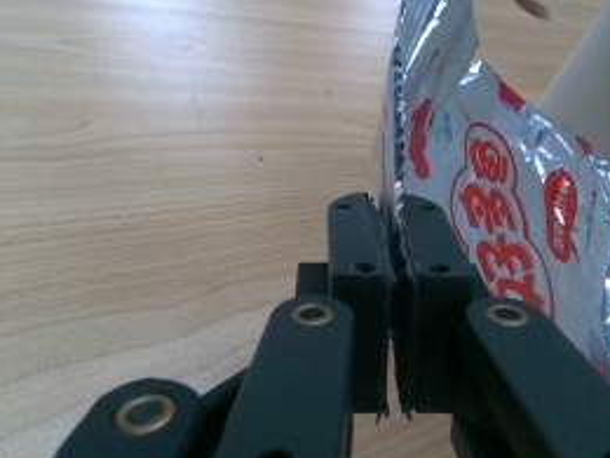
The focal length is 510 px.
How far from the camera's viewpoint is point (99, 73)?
25.8 centimetres

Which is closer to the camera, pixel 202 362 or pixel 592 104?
pixel 202 362

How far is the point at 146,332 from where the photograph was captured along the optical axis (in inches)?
6.99

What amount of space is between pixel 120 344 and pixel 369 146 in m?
0.167

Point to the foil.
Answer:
(507, 184)

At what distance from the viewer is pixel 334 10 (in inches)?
14.73

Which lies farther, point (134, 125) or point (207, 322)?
point (134, 125)

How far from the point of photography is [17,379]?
0.517 feet

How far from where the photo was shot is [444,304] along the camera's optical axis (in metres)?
0.083

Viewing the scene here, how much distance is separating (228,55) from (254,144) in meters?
0.074

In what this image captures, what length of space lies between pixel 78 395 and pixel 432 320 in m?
0.122

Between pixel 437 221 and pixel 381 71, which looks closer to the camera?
pixel 437 221

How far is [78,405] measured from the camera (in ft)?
0.516

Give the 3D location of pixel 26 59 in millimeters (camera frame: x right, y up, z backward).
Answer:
(-129, 78, -250)

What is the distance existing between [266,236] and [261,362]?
0.506 ft

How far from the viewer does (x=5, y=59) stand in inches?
9.67

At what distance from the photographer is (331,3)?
1.249ft

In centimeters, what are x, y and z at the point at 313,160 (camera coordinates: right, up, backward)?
(0.5, 3.4, -26.0)
